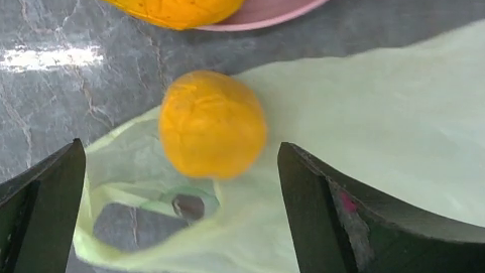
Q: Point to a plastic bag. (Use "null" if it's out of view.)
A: (370,118)
